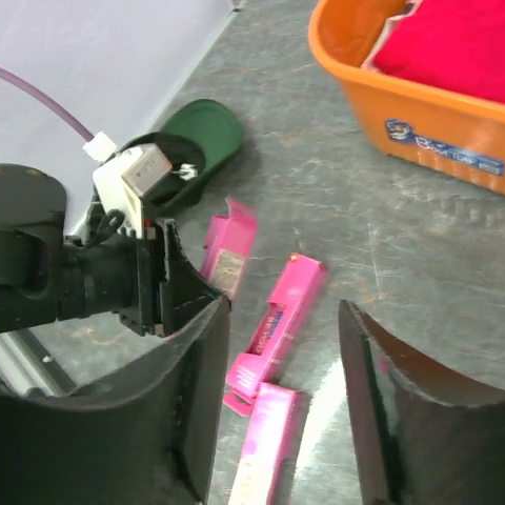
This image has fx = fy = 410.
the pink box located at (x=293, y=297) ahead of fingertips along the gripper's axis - 7 inches.
